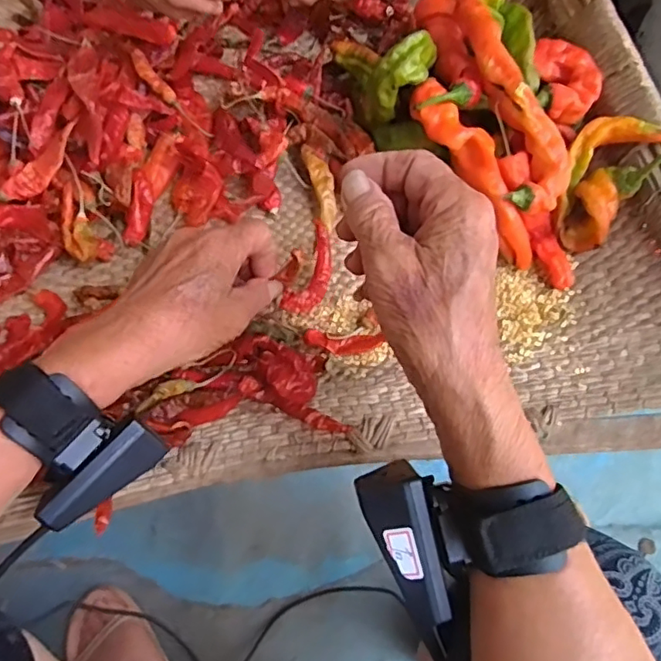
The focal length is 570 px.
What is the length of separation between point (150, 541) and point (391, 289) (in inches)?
24.98

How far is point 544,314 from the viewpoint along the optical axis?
415 mm

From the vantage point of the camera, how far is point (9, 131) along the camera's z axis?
446mm

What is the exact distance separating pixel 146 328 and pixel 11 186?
21.1 cm

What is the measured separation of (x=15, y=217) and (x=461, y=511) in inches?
14.55

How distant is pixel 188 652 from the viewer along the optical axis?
0.68 meters

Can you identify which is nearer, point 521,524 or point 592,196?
point 521,524

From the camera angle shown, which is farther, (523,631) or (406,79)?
(406,79)

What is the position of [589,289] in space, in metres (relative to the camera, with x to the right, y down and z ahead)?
(0.194, -0.031, 0.420)

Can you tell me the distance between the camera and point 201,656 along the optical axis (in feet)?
2.21

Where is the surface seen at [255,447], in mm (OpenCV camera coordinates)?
(-48, 75, 364)

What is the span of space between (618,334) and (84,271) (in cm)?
40.6

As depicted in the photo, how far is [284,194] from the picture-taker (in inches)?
18.99

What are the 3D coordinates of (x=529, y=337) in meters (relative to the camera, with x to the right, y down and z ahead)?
(0.143, 0.005, 0.405)

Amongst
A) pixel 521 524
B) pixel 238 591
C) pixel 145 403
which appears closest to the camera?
pixel 521 524

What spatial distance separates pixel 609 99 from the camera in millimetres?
426

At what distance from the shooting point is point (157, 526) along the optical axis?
74.7 centimetres

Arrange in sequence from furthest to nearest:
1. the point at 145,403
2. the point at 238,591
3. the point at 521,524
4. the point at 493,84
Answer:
the point at 238,591, the point at 493,84, the point at 145,403, the point at 521,524

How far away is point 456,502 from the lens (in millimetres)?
253

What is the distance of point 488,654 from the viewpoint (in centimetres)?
23.6

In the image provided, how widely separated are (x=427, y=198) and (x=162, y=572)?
2.141 ft

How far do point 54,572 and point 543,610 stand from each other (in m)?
0.69

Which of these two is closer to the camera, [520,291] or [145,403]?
[145,403]
